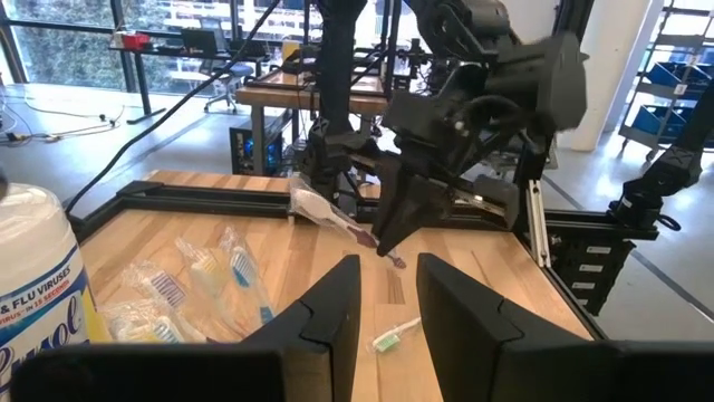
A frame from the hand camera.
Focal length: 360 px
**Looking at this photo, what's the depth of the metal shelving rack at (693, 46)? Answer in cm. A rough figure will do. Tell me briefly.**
Approximately 346 cm.

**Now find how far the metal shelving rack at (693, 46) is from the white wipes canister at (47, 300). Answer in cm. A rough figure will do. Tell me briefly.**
approx 497 cm

